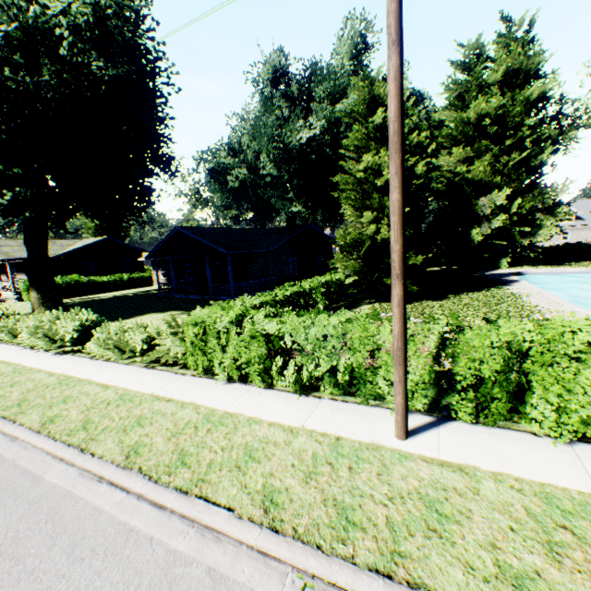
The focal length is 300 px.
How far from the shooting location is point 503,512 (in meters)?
3.41

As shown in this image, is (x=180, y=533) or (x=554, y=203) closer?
(x=180, y=533)

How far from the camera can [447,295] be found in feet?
58.3

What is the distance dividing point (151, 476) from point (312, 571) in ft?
8.77

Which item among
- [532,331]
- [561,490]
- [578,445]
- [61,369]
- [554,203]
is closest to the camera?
[561,490]

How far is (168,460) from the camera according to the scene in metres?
4.70

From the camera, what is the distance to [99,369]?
8984 millimetres

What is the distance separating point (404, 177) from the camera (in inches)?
166

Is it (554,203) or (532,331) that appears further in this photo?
(554,203)

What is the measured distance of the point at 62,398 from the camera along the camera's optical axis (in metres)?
7.18

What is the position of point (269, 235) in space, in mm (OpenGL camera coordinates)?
(-2510, 5682, -28188)

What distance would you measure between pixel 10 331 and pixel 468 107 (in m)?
41.5

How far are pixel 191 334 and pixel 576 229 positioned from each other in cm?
6675

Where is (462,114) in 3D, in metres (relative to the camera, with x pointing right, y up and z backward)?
(16.68, 18.16, -29.58)

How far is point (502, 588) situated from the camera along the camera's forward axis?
8.78 ft

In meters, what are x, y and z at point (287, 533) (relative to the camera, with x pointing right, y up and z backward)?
(-0.09, -2.69, -3.34)

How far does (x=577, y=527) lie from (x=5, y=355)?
16263 millimetres

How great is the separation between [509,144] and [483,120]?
359cm

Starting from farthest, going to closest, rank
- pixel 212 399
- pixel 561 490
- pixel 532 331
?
pixel 212 399
pixel 532 331
pixel 561 490

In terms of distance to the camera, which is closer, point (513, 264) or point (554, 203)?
point (554, 203)

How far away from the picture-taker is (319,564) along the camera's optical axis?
299cm

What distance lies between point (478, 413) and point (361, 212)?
13.5m

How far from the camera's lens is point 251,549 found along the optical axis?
3.30m
